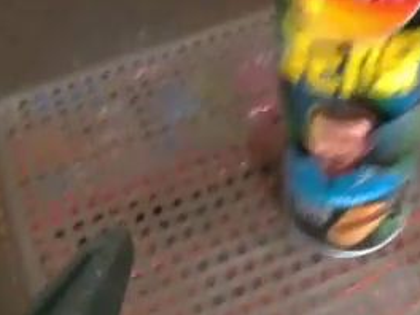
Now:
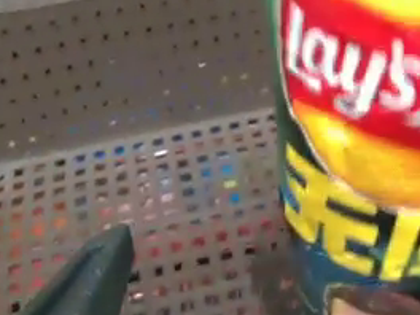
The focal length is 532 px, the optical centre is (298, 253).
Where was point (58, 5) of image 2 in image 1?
out of view
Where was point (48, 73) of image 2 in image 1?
[36, 15]
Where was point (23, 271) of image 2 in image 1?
[48, 178]
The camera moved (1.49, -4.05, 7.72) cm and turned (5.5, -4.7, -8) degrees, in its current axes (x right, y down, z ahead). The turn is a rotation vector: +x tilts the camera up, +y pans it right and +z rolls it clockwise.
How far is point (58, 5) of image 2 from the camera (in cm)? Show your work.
In image 1: out of view, so can't triangulate
Depth by eye ≈ 25.2 cm
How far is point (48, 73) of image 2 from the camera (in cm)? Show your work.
In image 1: (36, 15)
Lens distortion: small
With the camera's turn undone = (36, 15) rotated by (-5.5, 4.7, 8) degrees = (126, 52)
Disparity in x = 126 − 48 = 78 px
Pixels from centre = 126 − 298 = -172 px
Depth = (focal length × move right − pixels from centre × move ahead) / disparity = (532 × 1.49 − (-172) × 7.72) / 78 = (792.68 − (-1327.84)) / 78 = 2120.52 / 78 = 27.2 cm
